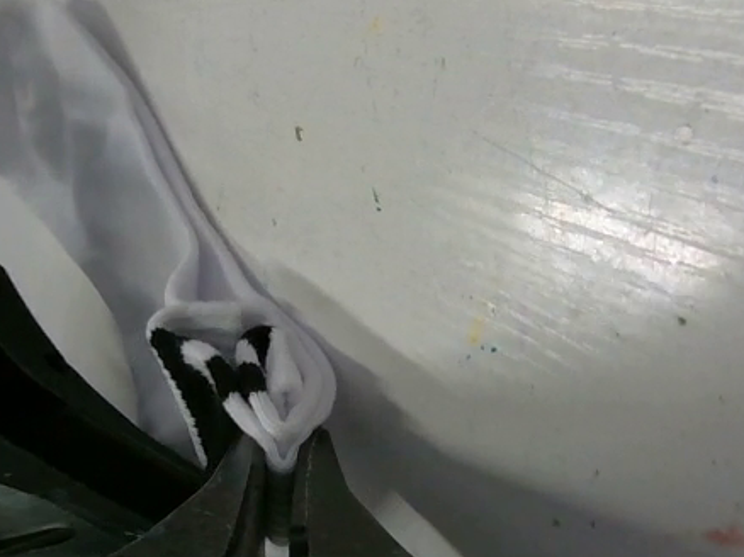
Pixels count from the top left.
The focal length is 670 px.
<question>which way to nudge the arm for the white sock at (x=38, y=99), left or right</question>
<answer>left</answer>
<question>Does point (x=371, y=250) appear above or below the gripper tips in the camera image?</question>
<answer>above</answer>
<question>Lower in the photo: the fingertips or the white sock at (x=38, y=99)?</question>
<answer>the fingertips</answer>
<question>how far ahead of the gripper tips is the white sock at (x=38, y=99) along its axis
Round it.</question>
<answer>4 inches</answer>
